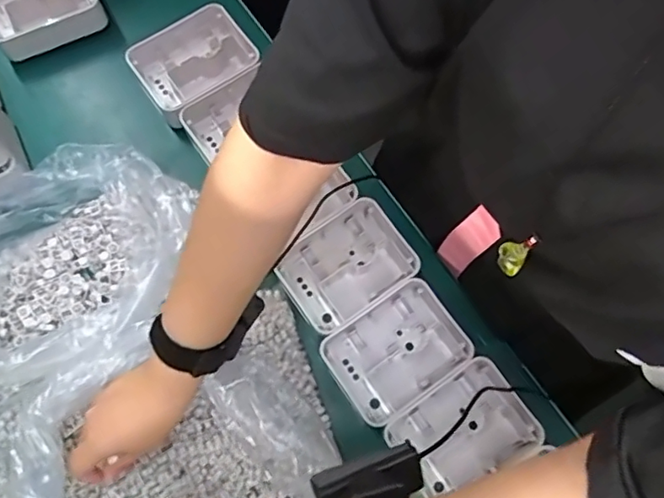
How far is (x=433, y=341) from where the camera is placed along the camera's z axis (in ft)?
1.858

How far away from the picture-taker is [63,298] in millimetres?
553

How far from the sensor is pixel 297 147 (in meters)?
0.330

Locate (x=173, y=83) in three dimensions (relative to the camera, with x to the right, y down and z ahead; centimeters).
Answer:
(-17.9, -18.6, 62.1)

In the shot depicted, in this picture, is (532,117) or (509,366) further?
(509,366)

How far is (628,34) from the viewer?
0.210m

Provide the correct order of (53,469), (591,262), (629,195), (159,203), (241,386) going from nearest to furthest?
(629,195)
(591,262)
(53,469)
(241,386)
(159,203)

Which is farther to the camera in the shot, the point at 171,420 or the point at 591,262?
the point at 171,420

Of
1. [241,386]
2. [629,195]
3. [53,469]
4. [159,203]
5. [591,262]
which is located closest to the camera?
[629,195]

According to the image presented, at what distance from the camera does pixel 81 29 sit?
0.633m

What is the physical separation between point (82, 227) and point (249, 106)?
1.038 feet

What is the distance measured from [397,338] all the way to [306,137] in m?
0.305

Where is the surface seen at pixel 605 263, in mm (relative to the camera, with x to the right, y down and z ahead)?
(130, 7, 264)

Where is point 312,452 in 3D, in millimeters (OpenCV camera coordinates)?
(-17, 176, 472)

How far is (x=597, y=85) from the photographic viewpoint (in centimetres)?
22.9

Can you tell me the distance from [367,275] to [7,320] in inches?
14.30

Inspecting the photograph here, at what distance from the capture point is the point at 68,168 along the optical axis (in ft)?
1.848

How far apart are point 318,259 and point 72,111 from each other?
32.5 centimetres

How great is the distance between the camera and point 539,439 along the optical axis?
1.681ft

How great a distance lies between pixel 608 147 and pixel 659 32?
0.165 feet

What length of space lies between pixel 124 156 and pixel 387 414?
0.369m

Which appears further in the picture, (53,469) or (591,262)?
(53,469)

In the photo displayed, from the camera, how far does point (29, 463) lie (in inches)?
15.29
